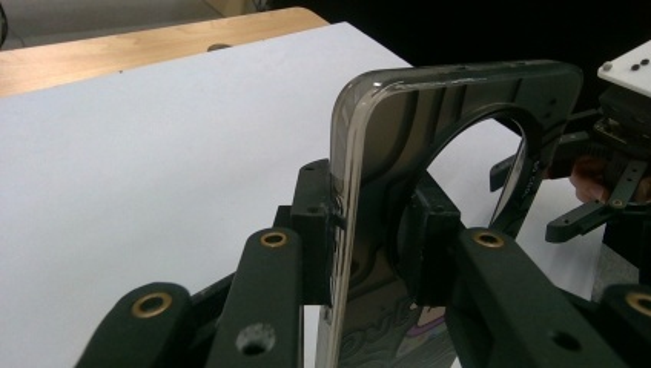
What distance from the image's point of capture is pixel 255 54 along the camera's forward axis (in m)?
0.445

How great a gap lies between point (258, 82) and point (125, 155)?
0.598 ft

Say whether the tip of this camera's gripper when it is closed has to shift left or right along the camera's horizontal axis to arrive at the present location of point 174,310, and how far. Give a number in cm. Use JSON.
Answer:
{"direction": "left", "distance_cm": 3.6}

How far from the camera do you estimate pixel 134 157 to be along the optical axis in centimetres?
28.7

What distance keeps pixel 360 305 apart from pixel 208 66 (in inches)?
15.08

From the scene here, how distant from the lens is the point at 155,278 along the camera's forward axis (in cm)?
22.6

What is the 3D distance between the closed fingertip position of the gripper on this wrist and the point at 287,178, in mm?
213

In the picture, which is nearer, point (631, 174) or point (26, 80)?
point (631, 174)

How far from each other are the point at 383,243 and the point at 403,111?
0.035 m

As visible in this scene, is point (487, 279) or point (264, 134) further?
point (264, 134)

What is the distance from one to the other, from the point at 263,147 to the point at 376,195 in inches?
10.60

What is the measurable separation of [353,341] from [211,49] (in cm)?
46.1

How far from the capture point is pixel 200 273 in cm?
23.8

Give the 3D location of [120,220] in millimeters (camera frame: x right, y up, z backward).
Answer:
(-153, -27, -247)

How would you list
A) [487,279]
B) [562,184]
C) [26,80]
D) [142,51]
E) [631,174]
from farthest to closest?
[562,184], [142,51], [26,80], [631,174], [487,279]

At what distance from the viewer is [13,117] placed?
0.914 ft

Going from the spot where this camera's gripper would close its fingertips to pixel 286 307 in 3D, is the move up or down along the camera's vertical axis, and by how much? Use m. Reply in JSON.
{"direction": "down", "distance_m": 0.018}

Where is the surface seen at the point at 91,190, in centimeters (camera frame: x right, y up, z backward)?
(-18.1, -0.5, -25.5)

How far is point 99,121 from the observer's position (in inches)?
11.82

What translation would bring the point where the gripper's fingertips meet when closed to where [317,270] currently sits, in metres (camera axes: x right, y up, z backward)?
(-0.012, -0.020, 0.028)

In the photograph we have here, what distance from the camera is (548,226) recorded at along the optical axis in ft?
0.790

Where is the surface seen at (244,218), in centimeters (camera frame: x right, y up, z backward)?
(-6.7, -2.9, -27.8)

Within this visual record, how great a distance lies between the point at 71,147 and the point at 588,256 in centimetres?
52.5

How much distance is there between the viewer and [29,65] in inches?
13.74

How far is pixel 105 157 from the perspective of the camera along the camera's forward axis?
0.913ft

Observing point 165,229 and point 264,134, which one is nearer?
point 165,229

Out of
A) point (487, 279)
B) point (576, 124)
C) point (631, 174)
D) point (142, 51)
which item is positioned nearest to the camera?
point (487, 279)
